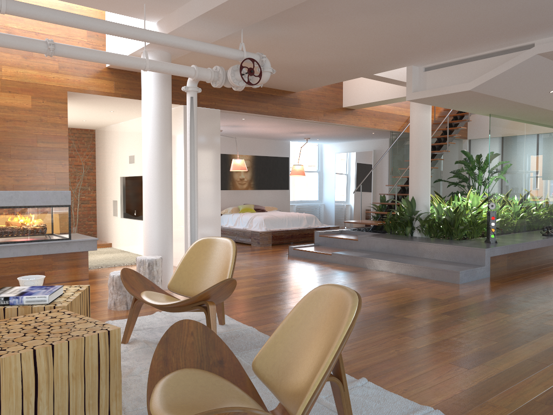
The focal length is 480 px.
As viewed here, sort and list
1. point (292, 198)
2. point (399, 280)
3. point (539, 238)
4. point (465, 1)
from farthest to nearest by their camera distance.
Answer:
point (292, 198)
point (539, 238)
point (399, 280)
point (465, 1)

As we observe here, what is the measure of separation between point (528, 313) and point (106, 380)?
3.76 metres

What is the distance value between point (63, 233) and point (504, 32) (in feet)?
17.5

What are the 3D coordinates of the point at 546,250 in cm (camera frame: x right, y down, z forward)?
(444, 70, 786)

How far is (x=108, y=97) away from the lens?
6.04 m

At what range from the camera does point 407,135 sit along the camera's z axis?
10045 millimetres

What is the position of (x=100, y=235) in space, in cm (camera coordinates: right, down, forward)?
(-344, 55, 935)

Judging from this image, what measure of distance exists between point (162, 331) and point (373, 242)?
4346 mm

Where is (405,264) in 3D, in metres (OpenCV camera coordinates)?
(1.67, 0.74, 6.22)

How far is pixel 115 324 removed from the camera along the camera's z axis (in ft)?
12.9

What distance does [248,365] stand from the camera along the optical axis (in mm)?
2987

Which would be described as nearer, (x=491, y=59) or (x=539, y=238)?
(x=491, y=59)

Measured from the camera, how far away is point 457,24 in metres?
4.62

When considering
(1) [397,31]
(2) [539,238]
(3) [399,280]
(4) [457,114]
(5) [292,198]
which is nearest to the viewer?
(1) [397,31]

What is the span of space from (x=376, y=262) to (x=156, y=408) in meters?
5.23

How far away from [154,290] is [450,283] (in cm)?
365

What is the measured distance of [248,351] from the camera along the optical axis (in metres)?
3.30

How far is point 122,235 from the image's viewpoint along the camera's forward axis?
333 inches

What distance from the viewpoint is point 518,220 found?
26.4 ft

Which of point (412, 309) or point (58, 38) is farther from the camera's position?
point (58, 38)

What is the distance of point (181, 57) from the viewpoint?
5766mm

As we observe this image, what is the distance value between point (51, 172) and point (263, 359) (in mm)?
4477

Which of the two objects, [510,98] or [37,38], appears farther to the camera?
[510,98]
